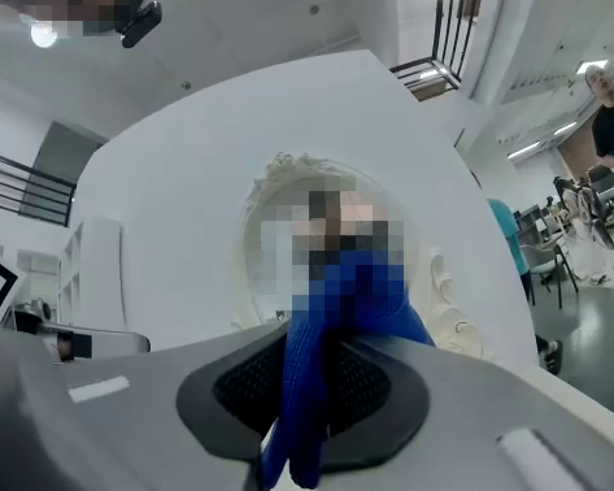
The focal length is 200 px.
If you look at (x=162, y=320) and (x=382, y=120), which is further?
(x=162, y=320)

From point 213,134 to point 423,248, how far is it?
0.950 meters

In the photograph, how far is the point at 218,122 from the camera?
0.780m

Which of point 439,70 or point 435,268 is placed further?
point 439,70

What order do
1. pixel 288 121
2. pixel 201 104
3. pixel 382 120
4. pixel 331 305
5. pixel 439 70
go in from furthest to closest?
pixel 439 70, pixel 201 104, pixel 288 121, pixel 382 120, pixel 331 305

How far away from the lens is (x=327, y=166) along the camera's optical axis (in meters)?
0.522

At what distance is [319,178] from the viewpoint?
567mm

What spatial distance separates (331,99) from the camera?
595mm

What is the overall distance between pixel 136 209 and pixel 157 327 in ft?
2.258

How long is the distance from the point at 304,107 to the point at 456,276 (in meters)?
0.731

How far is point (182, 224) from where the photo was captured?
2.438 feet

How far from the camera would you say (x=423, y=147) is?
0.477 metres

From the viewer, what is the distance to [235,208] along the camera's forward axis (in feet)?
2.118

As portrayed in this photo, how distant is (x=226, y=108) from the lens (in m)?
0.783

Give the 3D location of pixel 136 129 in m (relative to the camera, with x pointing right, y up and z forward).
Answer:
(-1.477, 0.957, 1.191)

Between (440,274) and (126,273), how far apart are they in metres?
1.433

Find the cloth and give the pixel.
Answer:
(327,327)

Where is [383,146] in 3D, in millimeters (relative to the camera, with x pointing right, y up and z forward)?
(228, 289, 510)
